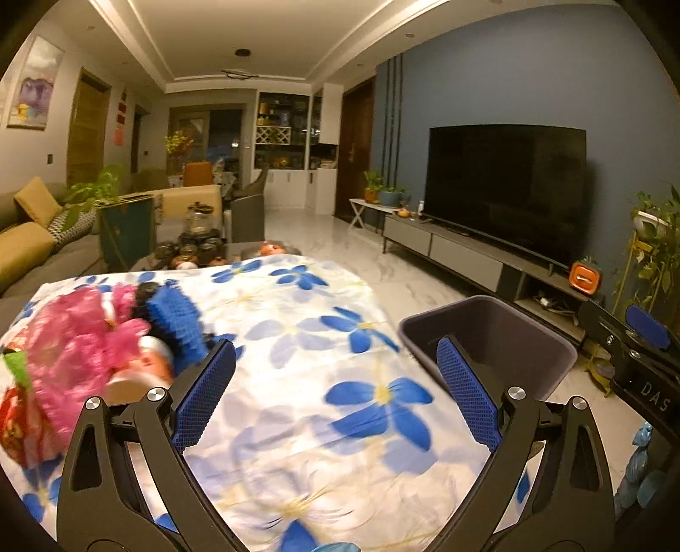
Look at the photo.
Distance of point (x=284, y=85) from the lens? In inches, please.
Approximately 155.3 inches
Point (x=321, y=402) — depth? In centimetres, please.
Approximately 19.8 centimetres
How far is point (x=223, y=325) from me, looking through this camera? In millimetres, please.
Approximately 295 millimetres
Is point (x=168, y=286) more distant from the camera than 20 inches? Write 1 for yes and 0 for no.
0
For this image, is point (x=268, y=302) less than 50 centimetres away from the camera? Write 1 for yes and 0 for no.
1
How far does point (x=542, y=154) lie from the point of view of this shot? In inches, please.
Approximately 42.4 inches
